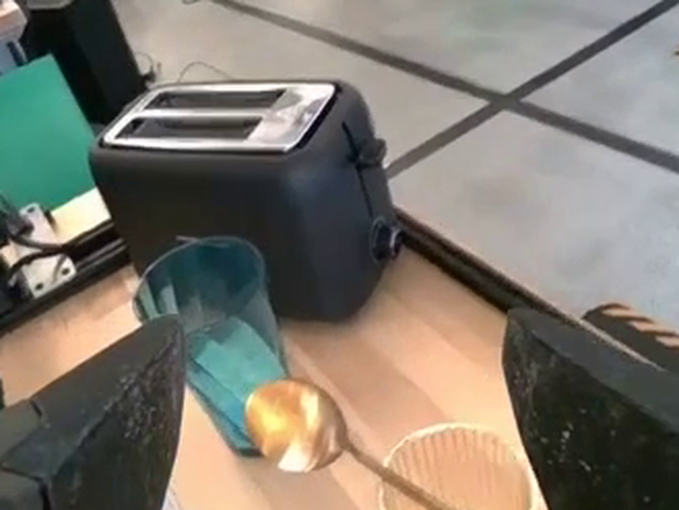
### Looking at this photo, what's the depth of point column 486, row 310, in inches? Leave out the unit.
23.0

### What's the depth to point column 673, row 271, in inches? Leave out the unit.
67.2

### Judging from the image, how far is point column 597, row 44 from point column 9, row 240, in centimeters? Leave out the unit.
254.1

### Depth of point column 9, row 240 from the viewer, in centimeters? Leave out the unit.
68.9

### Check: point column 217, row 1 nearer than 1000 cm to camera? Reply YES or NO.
YES

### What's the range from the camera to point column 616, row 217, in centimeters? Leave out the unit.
189.7

